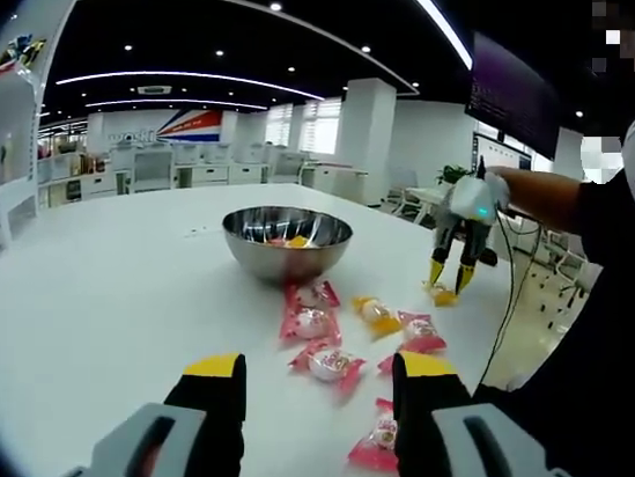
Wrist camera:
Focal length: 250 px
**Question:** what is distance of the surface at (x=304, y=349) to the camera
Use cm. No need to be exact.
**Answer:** 25 cm

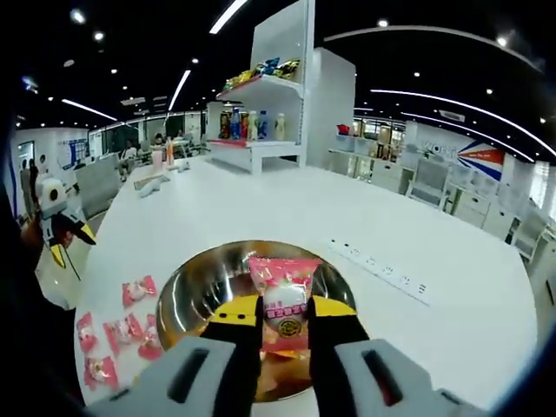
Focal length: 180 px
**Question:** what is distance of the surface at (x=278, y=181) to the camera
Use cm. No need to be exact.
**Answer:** 84 cm

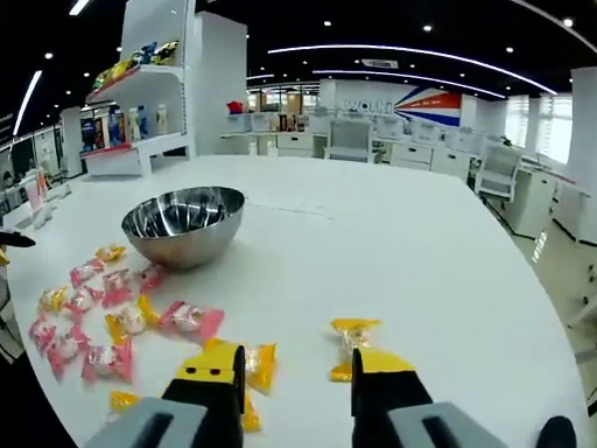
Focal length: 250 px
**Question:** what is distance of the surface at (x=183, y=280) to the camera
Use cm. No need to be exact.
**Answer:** 33 cm

